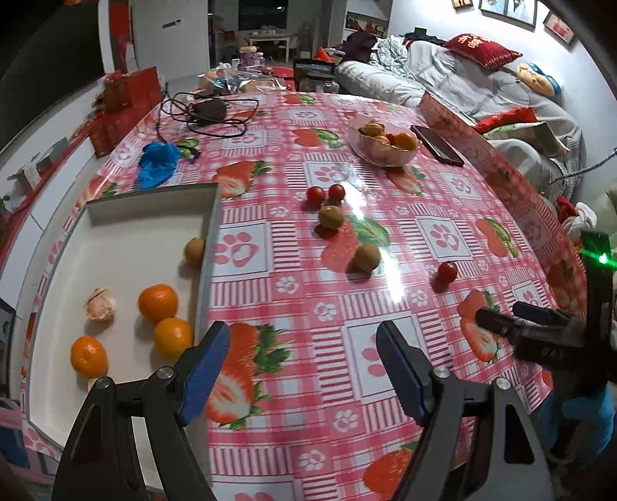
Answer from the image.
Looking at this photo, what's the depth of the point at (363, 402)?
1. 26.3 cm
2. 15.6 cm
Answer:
2. 15.6 cm
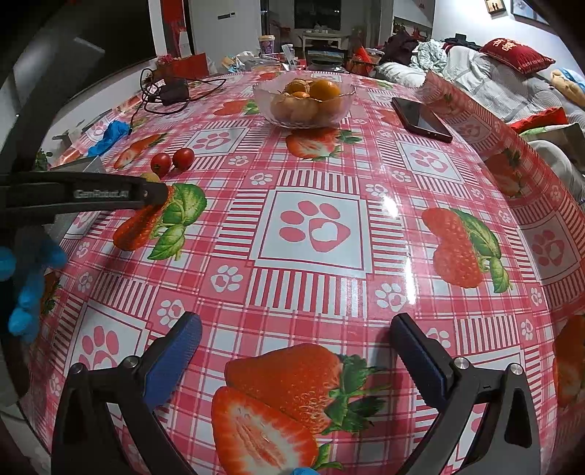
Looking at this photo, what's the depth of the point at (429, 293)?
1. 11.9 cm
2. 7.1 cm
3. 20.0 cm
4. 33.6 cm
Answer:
1. 11.9 cm
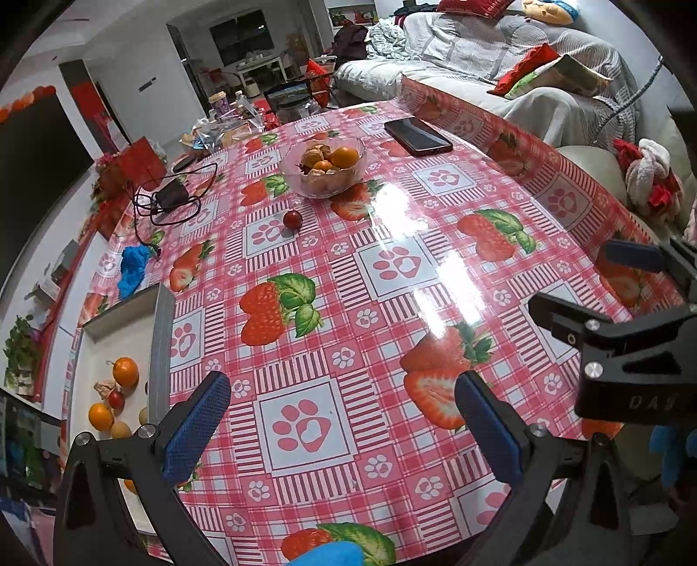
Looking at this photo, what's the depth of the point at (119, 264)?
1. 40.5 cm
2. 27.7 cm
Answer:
1. 40.5 cm
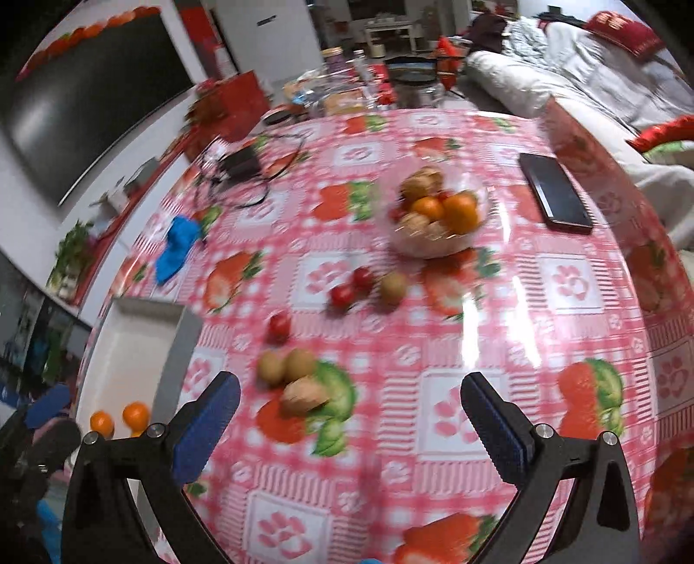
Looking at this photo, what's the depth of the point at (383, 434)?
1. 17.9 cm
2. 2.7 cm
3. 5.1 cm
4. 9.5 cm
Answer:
1. 17.9 cm
